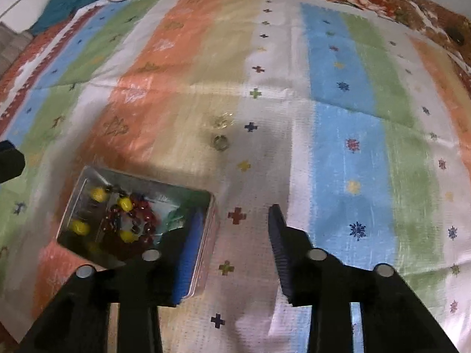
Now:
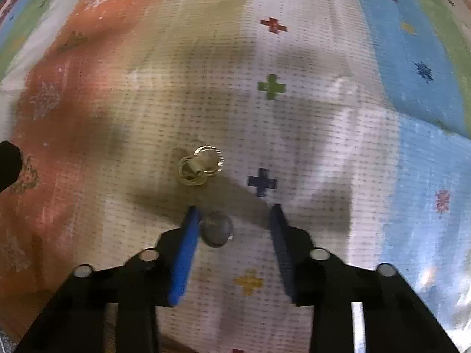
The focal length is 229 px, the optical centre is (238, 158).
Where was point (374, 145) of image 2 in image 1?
[302, 114]
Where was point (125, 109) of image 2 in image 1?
[188, 100]
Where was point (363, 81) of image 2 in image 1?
[298, 89]
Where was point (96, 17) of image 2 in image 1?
[163, 56]
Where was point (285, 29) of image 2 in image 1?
[264, 70]
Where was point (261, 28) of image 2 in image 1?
[252, 70]
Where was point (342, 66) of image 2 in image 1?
[289, 84]
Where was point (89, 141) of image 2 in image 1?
[168, 112]
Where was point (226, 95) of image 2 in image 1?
[236, 97]
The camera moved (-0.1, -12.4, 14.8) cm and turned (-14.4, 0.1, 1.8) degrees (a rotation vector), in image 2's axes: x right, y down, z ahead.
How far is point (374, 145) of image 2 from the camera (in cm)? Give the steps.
In image 1: (302, 114)
Lens distortion: too large to triangulate
Depth ≈ 12.1 cm
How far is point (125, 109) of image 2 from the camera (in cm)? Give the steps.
In image 1: (188, 100)
Lens distortion: too large to triangulate
Depth ≈ 13.6 cm
